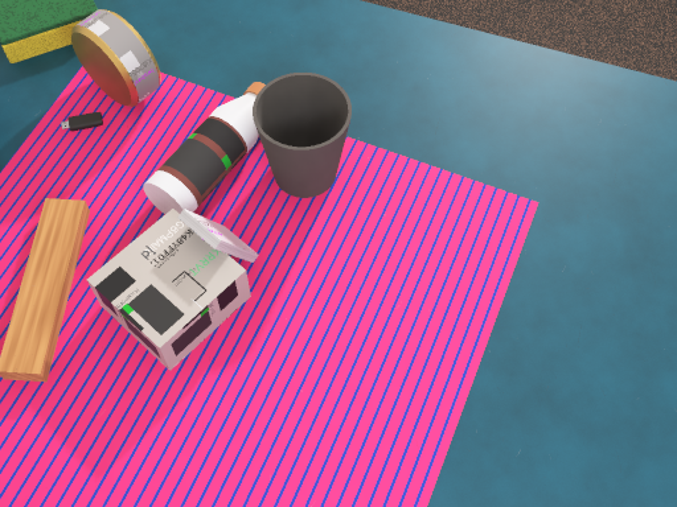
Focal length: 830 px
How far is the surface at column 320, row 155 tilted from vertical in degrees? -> 8°
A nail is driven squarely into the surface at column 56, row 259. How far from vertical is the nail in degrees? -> 0°
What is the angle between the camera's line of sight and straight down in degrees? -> 30°
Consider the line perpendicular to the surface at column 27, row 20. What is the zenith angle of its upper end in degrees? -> 0°
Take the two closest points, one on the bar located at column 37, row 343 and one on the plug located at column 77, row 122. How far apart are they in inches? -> 3.2 in
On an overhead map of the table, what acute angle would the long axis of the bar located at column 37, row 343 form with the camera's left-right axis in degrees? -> 86°
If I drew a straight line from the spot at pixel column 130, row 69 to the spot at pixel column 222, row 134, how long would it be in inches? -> 3.9 in
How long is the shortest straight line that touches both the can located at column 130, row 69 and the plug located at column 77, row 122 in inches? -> 0.7 in
